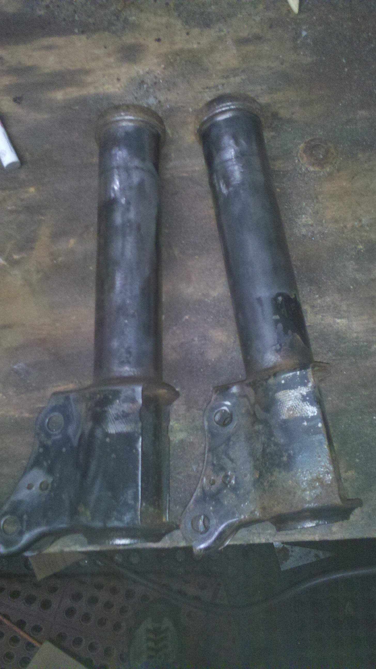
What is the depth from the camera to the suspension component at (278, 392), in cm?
41.7
